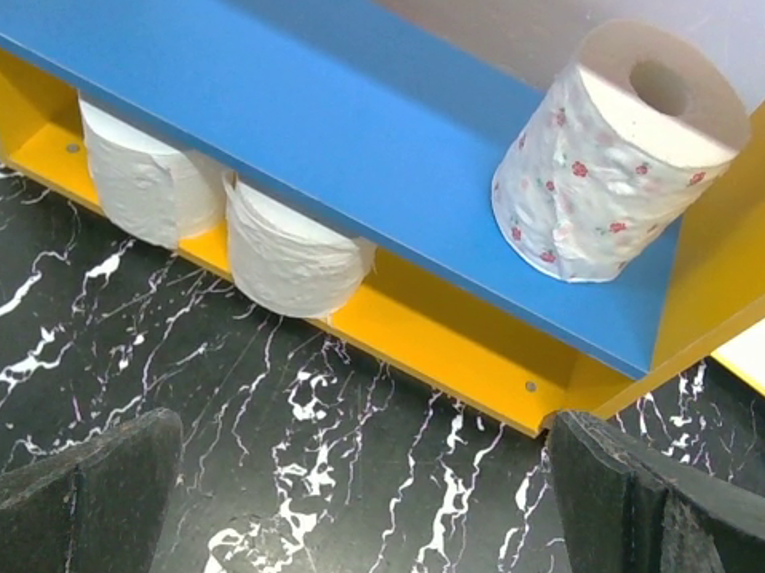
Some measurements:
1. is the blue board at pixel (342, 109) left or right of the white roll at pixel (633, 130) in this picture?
Left
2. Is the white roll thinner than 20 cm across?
Yes
